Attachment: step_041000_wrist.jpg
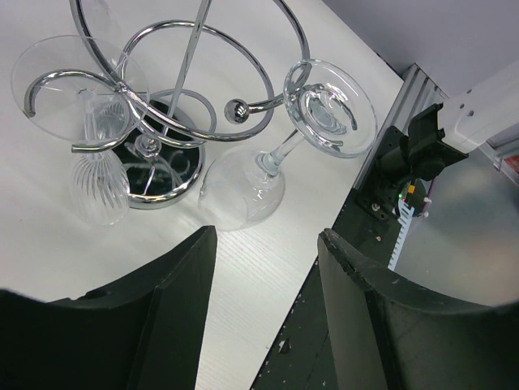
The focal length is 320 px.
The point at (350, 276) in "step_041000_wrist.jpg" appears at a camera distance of 91 mm.
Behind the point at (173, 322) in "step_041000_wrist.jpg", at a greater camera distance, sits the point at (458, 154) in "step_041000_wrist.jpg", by 344 mm.
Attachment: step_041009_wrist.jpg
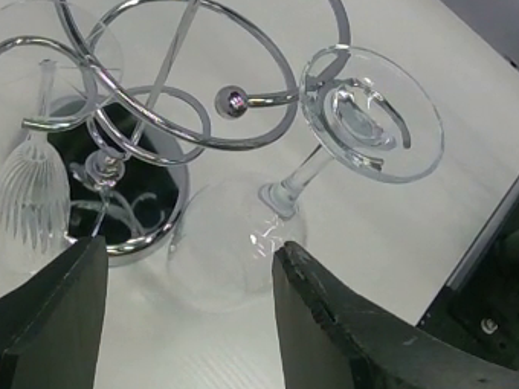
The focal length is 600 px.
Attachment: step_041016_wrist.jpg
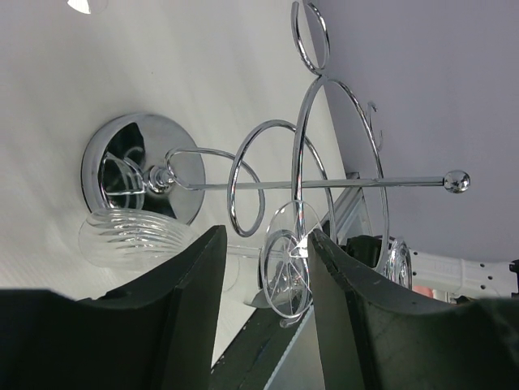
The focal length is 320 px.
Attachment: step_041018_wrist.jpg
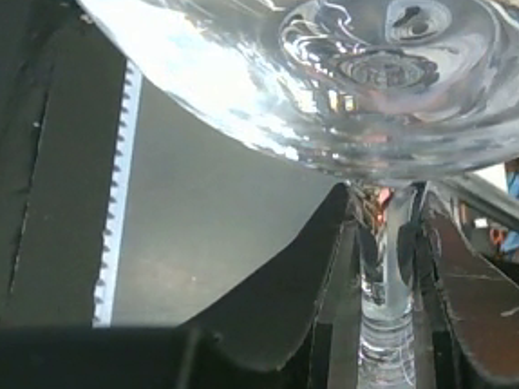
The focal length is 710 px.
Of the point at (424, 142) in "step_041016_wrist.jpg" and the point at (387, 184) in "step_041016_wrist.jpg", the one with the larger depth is the point at (424, 142) in "step_041016_wrist.jpg".
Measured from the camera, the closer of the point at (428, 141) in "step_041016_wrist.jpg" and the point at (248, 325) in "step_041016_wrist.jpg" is the point at (248, 325) in "step_041016_wrist.jpg".
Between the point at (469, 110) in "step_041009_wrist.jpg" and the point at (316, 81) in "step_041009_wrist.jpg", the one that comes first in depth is the point at (316, 81) in "step_041009_wrist.jpg".
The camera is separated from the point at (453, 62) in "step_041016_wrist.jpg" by 622 mm.
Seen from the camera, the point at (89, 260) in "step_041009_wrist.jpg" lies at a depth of 125 mm.
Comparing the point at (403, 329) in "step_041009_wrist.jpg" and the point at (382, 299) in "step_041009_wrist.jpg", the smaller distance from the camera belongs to the point at (403, 329) in "step_041009_wrist.jpg".
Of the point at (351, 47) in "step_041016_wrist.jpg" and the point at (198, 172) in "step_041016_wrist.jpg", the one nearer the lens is the point at (198, 172) in "step_041016_wrist.jpg".
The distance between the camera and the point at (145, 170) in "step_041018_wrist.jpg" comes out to 506 mm.
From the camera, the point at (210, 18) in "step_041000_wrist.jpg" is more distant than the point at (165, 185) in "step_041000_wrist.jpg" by 122 mm.
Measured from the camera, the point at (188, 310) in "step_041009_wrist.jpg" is 462 mm away.
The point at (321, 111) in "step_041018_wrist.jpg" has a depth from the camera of 101 mm.
